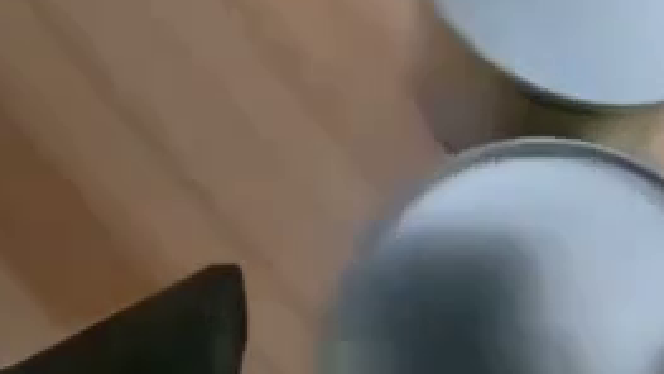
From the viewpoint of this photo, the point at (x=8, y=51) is 24.2 centimeters away.
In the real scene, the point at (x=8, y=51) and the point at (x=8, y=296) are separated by 6.7 centimeters, point to point.
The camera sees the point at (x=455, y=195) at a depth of 12.4 centimeters.
